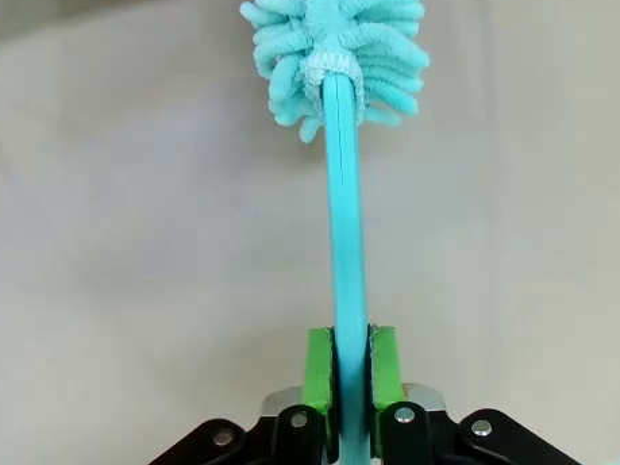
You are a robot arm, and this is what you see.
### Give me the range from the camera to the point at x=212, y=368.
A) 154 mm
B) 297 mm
B

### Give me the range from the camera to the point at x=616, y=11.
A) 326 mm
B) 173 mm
A

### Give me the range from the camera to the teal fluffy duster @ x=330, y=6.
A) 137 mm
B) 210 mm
A

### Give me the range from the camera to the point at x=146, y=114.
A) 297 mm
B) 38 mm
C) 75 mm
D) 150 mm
A

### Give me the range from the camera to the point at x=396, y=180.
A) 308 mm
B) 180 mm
A

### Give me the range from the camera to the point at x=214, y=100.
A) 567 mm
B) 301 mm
B

